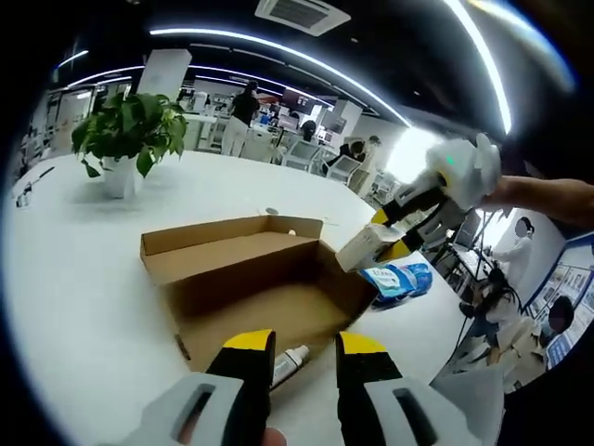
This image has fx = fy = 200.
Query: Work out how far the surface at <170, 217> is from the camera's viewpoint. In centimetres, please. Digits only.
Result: 38.2
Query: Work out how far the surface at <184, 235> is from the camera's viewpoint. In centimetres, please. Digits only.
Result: 30.9
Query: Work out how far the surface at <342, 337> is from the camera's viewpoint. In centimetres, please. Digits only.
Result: 9.6
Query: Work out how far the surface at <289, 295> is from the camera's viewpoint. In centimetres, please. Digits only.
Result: 34.9
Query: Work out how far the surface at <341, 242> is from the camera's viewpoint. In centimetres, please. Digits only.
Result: 59.9
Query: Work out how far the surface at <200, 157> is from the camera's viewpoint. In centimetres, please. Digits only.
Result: 77.2
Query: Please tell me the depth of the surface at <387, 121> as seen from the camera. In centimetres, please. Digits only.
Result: 441.5
